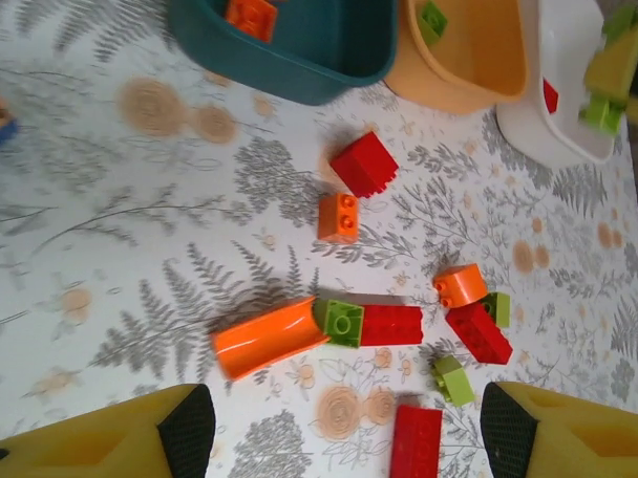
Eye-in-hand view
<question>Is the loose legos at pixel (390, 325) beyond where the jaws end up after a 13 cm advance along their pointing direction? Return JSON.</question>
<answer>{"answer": true}</answer>
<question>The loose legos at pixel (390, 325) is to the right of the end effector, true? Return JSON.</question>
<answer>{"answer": true}</answer>
